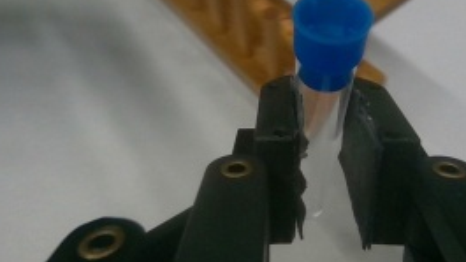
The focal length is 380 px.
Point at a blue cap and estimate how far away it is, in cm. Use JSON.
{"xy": [333, 14], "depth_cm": 6.4}
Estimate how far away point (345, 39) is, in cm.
6.1
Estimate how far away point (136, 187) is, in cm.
21.8
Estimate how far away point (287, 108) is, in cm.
8.7
